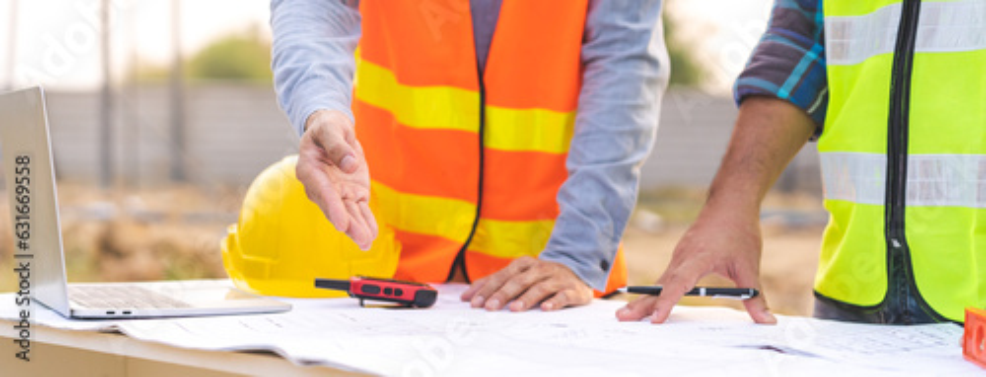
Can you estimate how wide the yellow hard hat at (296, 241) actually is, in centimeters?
22.6 centimeters
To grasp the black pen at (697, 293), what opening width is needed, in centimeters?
1.0 centimeters
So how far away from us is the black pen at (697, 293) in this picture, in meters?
1.795 meters
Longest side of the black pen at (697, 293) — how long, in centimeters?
16.4 centimeters
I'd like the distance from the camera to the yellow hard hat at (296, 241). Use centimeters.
196.7 centimeters
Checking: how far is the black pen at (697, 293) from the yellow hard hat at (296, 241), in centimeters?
53.9 centimeters
